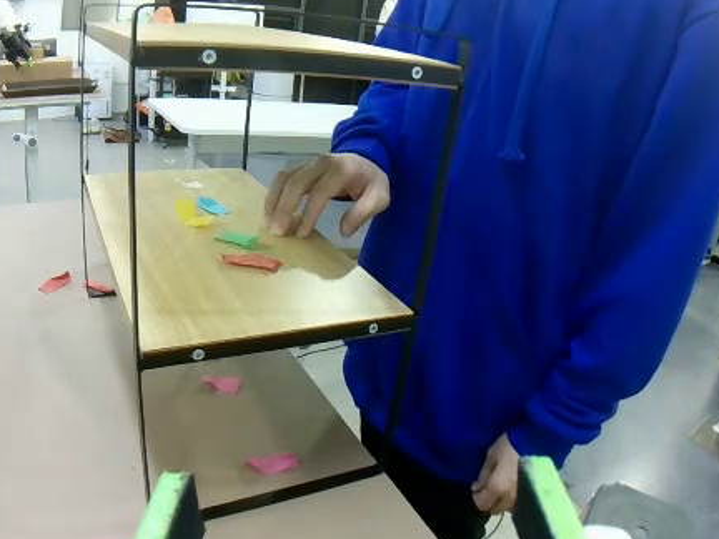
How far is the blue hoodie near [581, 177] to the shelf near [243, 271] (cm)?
Roughly 29.5 centimeters in a straight line.
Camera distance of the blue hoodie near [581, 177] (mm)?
It's about 488 millimeters away.
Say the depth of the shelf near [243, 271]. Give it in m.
Its depth is about 0.466 meters.
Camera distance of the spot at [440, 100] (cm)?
Roughly 58.5 centimeters.
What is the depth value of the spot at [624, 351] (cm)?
The spot at [624, 351] sits about 49.0 centimeters away.
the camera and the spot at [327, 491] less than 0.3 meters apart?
no
